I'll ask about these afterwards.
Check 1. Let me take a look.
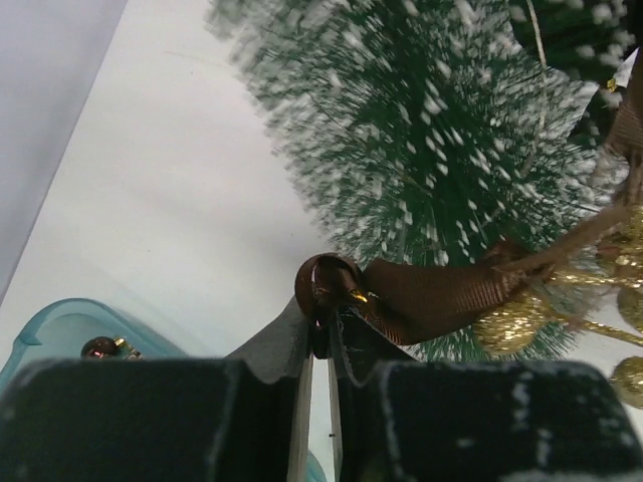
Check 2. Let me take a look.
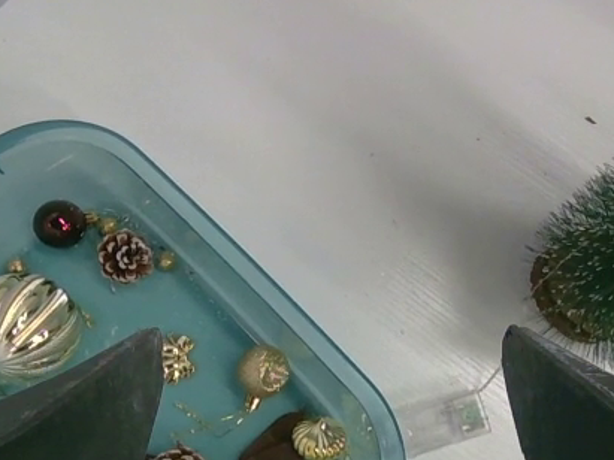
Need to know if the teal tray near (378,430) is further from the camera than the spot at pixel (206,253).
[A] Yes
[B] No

[B] No

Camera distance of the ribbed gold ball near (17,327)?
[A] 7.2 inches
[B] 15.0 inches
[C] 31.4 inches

[B] 15.0 inches

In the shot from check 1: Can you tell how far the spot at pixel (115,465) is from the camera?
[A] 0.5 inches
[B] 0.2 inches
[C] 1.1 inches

[C] 1.1 inches

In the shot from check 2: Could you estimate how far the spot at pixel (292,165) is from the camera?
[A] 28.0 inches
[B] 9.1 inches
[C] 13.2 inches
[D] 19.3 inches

[D] 19.3 inches

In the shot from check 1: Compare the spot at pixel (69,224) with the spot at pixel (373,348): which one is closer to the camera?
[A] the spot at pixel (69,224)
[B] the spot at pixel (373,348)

[B] the spot at pixel (373,348)

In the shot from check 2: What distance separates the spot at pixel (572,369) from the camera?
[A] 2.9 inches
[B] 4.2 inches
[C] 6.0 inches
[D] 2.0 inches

[B] 4.2 inches

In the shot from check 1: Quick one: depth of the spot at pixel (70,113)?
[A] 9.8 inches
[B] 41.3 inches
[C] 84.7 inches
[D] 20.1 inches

[D] 20.1 inches

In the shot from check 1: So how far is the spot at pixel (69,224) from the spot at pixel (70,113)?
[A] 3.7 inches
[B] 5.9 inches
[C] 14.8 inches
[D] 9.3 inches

[B] 5.9 inches

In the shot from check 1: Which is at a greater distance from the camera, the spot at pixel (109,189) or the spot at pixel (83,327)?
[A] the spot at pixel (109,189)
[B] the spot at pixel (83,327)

[A] the spot at pixel (109,189)

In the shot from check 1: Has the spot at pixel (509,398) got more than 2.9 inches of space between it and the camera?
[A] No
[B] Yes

[A] No

